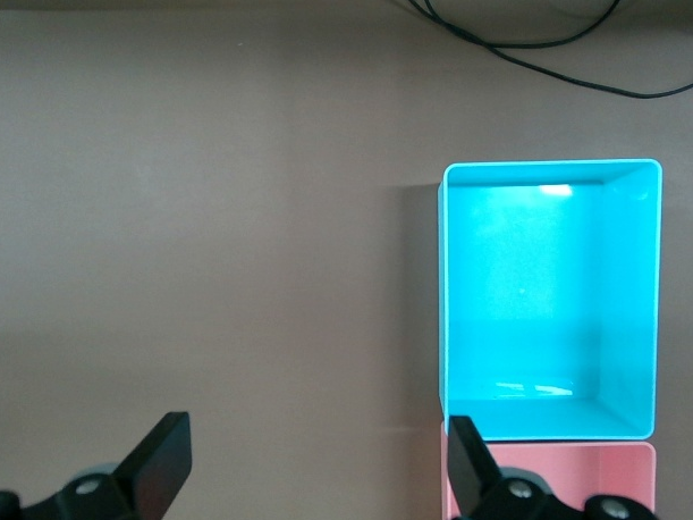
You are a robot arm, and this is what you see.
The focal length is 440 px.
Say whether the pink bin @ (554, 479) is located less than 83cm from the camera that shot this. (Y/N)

Y

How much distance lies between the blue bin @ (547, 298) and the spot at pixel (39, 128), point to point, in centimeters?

74.1

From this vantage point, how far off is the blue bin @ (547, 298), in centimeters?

59.3

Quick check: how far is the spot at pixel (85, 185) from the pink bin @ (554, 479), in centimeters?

77.2

